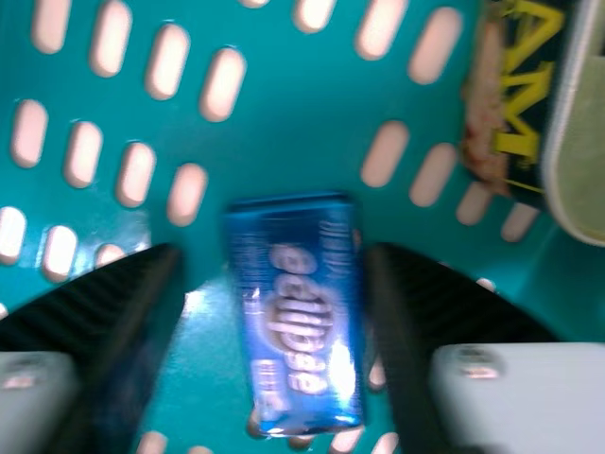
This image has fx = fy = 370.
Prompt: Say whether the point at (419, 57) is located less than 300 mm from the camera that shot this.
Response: Yes

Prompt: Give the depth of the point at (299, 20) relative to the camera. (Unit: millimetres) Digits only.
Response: 108

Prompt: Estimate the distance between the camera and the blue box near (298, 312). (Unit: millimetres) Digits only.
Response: 120

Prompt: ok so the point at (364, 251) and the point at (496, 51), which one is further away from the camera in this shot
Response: point at (364, 251)

